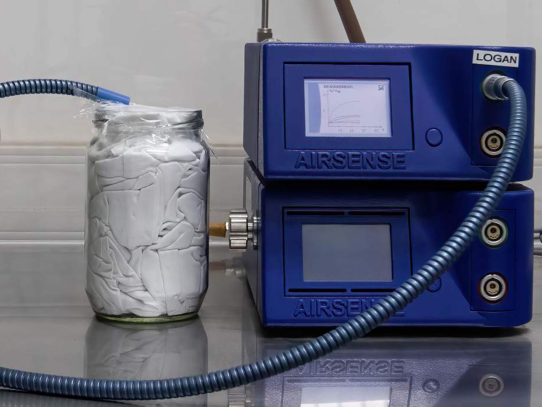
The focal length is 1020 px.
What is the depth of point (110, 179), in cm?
74.6
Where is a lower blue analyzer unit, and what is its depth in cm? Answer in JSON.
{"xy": [382, 250], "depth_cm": 72.9}
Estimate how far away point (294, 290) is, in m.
0.723
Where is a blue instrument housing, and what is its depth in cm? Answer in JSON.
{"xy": [412, 110], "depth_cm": 70.8}
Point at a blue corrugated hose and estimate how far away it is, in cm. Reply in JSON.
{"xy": [180, 382], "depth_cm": 61.6}
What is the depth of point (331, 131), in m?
0.705
